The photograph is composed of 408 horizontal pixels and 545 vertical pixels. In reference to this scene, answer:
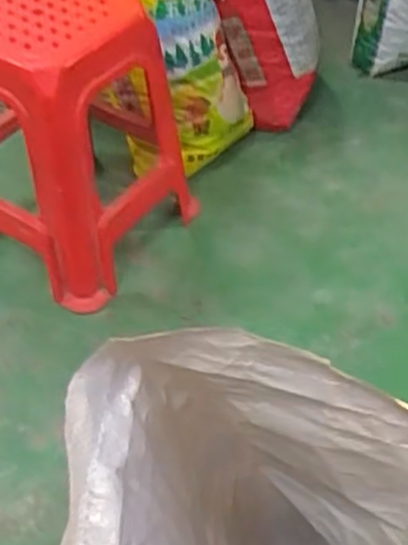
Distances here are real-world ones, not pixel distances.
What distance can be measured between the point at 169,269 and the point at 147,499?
109.3 centimetres

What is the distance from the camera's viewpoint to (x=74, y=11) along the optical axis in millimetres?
1361

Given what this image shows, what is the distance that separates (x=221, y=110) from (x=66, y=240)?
1.739ft

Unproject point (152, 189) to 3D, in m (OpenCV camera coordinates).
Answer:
(-0.101, -0.164, 1.495)

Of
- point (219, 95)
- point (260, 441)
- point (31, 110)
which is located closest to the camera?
point (260, 441)

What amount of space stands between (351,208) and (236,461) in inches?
40.16

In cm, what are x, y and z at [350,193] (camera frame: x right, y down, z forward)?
(35.6, -19.1, 176.4)

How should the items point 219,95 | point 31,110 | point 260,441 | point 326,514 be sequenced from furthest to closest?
point 219,95 → point 31,110 → point 326,514 → point 260,441

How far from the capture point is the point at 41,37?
130.7cm

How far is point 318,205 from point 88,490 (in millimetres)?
1346

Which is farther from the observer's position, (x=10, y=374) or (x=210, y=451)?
(x=10, y=374)

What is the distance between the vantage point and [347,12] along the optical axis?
7.926 feet

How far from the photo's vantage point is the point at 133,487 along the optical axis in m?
0.510

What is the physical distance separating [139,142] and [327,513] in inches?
47.76

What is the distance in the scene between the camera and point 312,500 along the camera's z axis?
734 mm

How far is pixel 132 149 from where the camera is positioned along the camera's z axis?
1.803 metres

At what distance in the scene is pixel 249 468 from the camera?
2.766ft

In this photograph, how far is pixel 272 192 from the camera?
1.788 metres

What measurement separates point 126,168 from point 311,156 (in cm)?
46.4

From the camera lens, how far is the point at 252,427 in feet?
2.042

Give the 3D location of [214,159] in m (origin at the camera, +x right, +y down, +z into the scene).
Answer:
(0.027, -0.266, 1.761)

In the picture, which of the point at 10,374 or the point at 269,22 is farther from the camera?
the point at 269,22

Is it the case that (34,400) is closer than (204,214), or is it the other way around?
(34,400)
